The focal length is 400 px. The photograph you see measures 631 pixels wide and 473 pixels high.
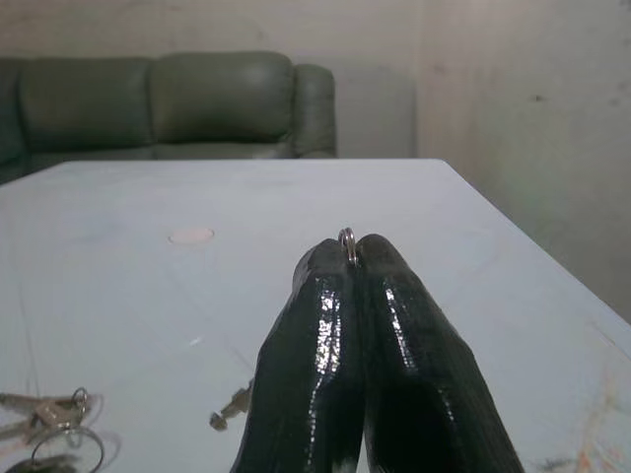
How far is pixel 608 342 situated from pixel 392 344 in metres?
0.285

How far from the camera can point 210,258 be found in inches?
15.56

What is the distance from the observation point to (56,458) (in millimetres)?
191

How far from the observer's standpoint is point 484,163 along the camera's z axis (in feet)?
3.281

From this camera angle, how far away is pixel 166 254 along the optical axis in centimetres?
40.4

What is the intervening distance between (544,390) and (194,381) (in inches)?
8.10

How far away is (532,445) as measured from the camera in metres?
0.198

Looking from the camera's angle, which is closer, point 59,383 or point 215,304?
point 59,383

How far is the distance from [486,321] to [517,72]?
0.763 m

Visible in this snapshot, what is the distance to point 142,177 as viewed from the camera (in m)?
0.826

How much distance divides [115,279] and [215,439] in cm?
21.1

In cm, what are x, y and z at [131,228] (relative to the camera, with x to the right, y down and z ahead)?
(-21.5, -0.2, 47.4)

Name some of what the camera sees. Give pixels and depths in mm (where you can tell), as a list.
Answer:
- key (229, 408): 221 mm
- ring (346, 241)

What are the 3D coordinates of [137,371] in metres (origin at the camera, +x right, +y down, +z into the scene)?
(-0.109, 0.088, 0.248)

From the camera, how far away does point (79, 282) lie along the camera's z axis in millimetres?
354

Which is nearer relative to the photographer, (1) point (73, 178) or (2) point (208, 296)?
(2) point (208, 296)

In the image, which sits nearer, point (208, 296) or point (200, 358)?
point (200, 358)

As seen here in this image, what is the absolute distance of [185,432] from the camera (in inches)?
8.12
